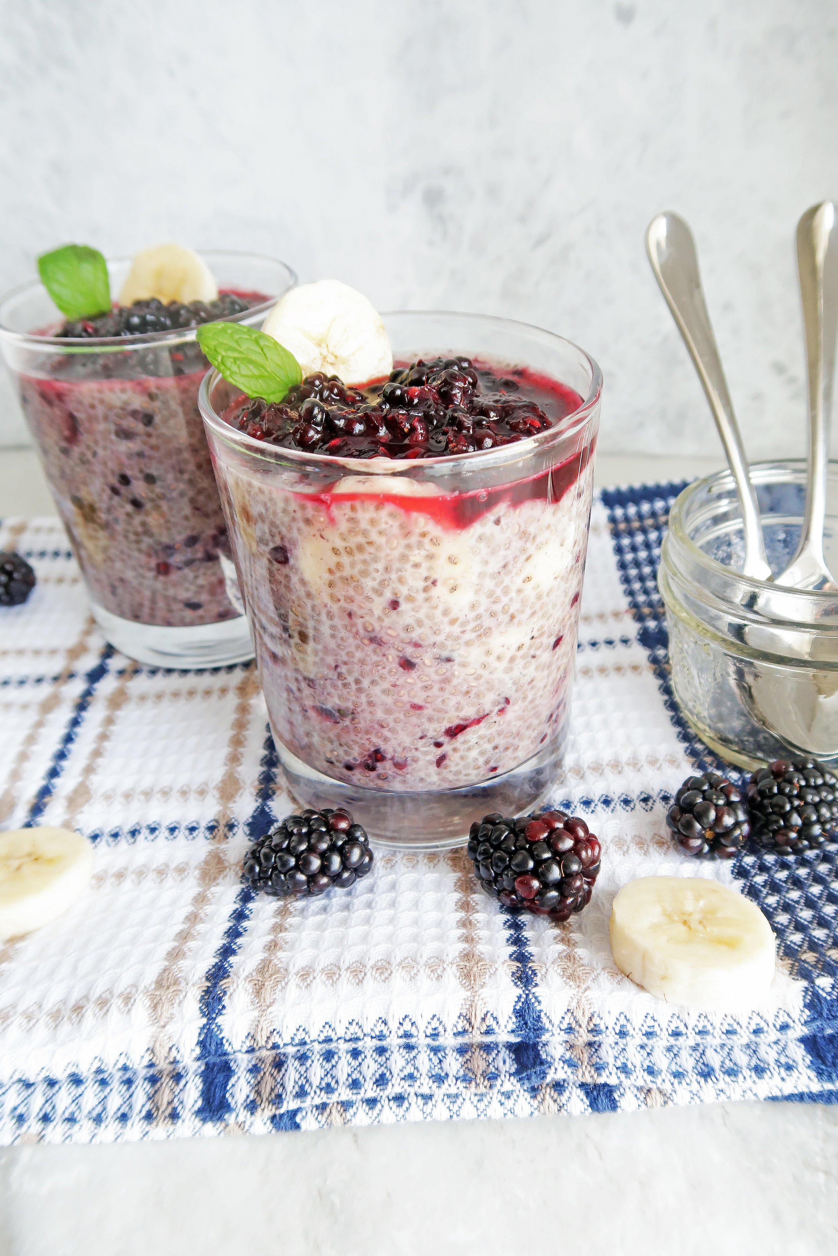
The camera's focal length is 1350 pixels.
### Is the second glass of pudding at 419,596 nearer to the camera than the surface at 231,841, or the other way round? Answer in JSON.
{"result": "second glass of pudding at 419,596"}

### Q: distance between the second glass of pudding at 419,596 and the metal spoon at 706,362 (inches)? Answer in JSON.
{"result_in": 4.7}

### Measure the surface at 177,675 to the surface at 754,872, straight line. Give it in inches. Answer in JSON.
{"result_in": 6.6}

